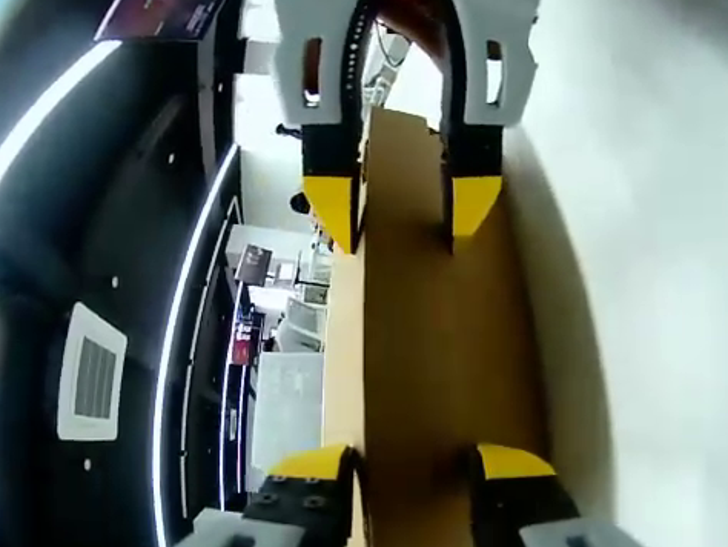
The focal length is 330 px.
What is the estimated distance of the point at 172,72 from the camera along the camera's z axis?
2.910 metres

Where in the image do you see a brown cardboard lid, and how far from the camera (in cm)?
[427,380], 12.4 cm

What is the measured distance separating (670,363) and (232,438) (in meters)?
6.551

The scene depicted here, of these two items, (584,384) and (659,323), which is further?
(584,384)

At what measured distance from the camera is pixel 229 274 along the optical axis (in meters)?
5.835

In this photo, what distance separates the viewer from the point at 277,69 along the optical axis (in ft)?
0.348

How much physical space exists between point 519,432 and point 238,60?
19.722 ft

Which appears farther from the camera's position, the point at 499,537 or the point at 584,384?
the point at 584,384

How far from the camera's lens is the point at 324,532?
2.36 inches

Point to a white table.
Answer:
[704, 288]

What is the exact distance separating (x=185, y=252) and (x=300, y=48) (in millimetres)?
5163

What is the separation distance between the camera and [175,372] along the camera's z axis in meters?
4.523

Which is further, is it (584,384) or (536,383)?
(536,383)

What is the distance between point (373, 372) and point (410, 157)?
127 mm

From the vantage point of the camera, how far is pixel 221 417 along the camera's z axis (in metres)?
5.371

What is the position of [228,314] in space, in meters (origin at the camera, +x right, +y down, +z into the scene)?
(-2.746, 0.754, 6.067)

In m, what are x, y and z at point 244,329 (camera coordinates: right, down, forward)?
(-1.498, 0.664, 3.809)

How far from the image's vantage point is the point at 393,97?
69.1 cm

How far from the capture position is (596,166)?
0.422 ft
